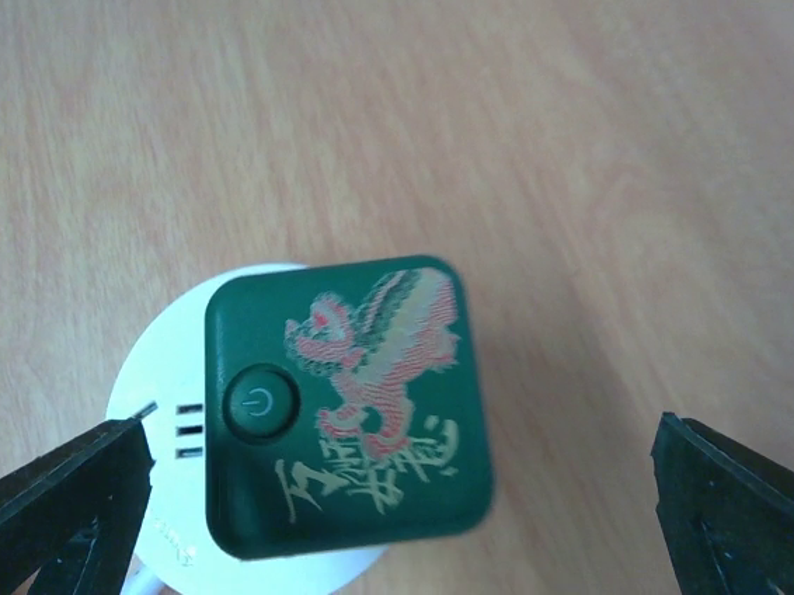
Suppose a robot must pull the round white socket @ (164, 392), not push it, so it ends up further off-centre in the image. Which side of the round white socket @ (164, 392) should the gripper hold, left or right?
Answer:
left
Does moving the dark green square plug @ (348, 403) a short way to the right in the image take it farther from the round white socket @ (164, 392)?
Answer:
yes
